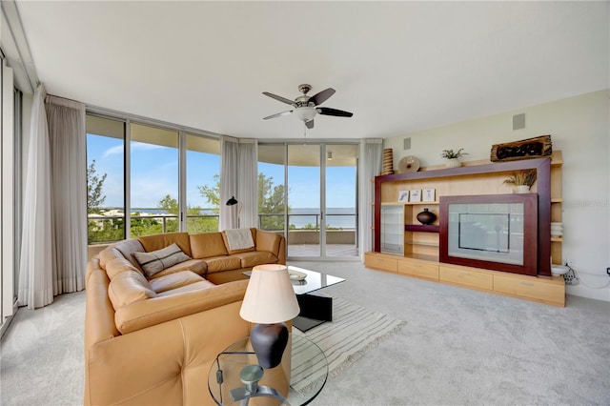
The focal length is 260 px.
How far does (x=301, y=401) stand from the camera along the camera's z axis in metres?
1.10

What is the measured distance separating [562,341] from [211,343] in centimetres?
298

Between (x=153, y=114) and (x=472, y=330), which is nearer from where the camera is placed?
(x=472, y=330)

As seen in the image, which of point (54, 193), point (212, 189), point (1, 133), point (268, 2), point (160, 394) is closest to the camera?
point (160, 394)

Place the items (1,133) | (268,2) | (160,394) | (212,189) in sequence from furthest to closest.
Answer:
(212,189) > (1,133) > (268,2) > (160,394)

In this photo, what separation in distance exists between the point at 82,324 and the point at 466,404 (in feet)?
11.1

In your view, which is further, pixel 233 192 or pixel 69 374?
pixel 233 192

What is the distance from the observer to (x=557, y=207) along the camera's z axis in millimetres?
3543

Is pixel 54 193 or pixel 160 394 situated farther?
pixel 54 193

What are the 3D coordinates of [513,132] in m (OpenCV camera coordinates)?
(3.16, -1.06, 3.93)

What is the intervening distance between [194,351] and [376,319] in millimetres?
2055

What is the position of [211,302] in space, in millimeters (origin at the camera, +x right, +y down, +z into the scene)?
(-480, 509, 1325)

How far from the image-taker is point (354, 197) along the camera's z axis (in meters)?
5.79

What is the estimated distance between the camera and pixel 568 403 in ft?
5.24

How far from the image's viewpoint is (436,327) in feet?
8.45

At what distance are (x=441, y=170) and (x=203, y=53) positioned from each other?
12.6 feet

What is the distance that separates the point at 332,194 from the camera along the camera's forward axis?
5.77 metres

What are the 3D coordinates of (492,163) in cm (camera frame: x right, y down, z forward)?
(280, -59, 387)

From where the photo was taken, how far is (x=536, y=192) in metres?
3.56

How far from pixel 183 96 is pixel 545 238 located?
5.06 m

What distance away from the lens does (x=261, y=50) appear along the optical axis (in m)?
2.38

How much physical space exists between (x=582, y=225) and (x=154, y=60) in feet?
17.9

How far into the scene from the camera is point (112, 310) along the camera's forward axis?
127cm
